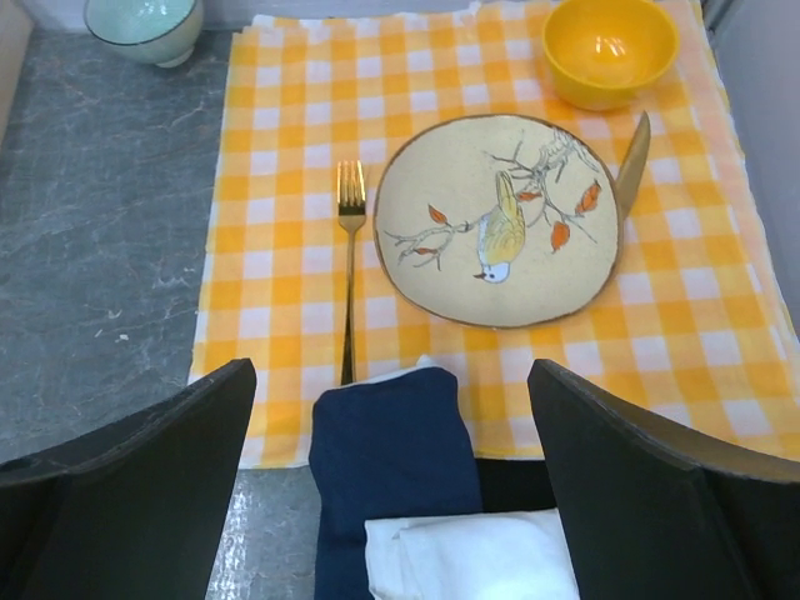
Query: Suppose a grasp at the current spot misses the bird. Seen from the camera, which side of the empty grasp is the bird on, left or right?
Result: right
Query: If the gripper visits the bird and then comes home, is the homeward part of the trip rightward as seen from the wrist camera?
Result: no
